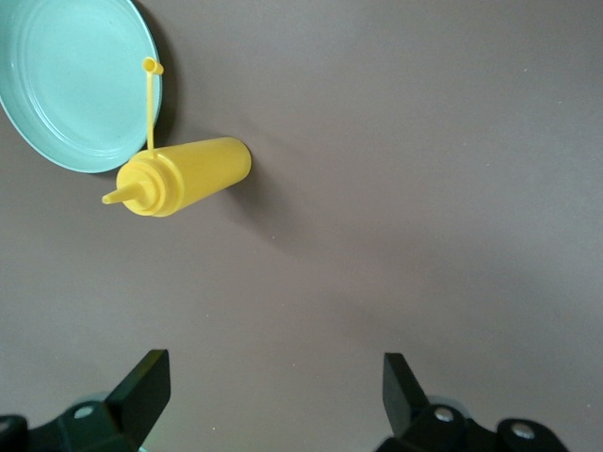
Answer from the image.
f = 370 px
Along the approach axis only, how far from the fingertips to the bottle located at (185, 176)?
around 4.1 in
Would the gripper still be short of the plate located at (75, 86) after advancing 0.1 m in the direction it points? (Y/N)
Y
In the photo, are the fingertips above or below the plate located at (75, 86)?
below
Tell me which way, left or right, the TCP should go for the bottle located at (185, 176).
left
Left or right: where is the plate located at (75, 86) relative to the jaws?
left
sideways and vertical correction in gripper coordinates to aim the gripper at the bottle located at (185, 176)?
left by 2.8 in and up by 3.3 in
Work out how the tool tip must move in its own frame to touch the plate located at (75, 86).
left by 9.2 in, up by 7.3 in and forward by 9.9 in
